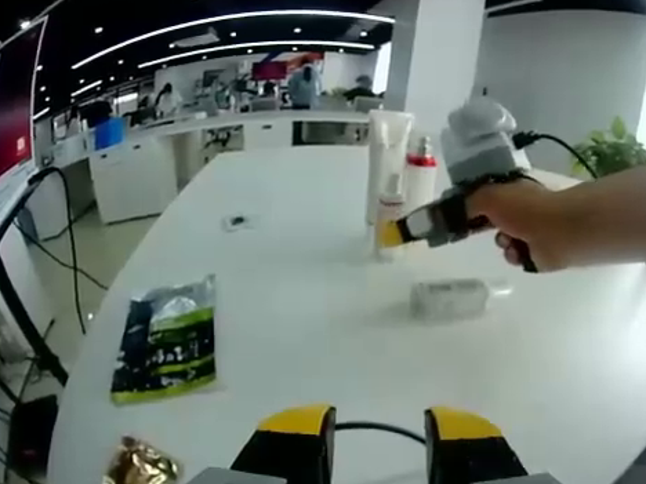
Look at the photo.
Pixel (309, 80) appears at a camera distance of 386 cm.
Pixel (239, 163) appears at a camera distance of 85 cm.
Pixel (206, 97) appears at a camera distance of 460 cm.
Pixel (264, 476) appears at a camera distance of 6 cm.
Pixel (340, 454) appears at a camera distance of 16 cm.
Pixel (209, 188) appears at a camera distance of 66 cm.
